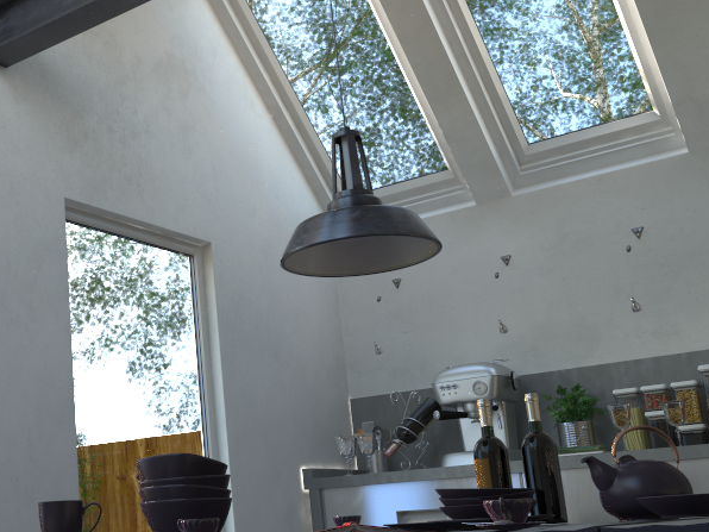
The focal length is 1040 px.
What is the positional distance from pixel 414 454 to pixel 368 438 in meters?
0.44

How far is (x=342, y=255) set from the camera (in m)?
3.05

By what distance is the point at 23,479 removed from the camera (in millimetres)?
3428

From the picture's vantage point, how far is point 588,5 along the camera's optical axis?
195 inches

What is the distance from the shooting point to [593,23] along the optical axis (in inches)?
196

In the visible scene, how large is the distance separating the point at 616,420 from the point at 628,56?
1.66m

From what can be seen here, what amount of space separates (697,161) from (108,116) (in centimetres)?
261

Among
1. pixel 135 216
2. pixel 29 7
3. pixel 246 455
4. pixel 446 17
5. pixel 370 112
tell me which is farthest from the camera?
pixel 370 112

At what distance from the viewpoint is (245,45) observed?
5.34 metres

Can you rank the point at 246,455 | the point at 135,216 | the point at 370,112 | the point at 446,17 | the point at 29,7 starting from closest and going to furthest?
the point at 29,7 < the point at 135,216 < the point at 246,455 < the point at 446,17 < the point at 370,112

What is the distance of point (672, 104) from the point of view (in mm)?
4953

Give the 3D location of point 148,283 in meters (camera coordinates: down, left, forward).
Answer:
(0.07, 0.88, 4.42)

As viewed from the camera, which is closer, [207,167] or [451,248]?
[207,167]

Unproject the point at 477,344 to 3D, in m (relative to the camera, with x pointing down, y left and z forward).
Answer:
(0.39, -0.58, 5.37)

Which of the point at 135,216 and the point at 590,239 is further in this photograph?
the point at 590,239

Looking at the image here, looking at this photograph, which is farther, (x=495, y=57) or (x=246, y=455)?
(x=495, y=57)

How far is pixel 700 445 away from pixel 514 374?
0.94 m

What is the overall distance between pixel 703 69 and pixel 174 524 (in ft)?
11.1

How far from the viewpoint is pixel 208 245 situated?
479 cm

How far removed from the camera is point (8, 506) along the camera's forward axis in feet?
11.0

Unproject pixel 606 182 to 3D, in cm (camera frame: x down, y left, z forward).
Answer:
(-38, -114, 522)

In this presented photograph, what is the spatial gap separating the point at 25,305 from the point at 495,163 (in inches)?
102

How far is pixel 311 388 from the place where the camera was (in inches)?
209
